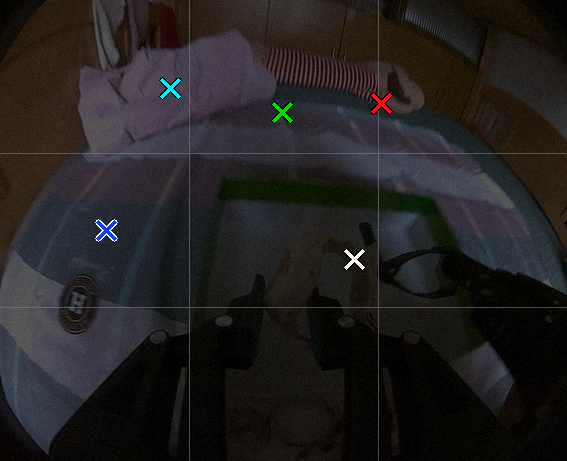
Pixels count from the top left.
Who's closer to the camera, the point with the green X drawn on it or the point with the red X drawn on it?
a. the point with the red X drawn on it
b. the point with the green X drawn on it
b

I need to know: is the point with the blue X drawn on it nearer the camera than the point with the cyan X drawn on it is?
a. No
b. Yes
b

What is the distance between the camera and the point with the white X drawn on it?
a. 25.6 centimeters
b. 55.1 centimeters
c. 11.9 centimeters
c

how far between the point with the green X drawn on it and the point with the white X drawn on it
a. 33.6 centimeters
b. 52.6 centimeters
b

